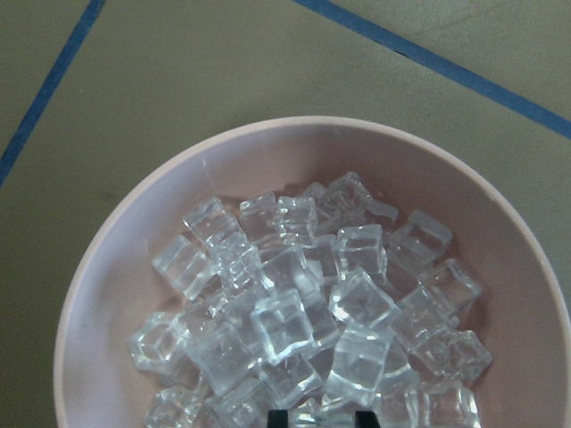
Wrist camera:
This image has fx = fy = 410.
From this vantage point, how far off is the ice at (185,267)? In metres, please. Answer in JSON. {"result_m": 0.214}
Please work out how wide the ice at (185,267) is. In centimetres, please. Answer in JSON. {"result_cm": 2.8}
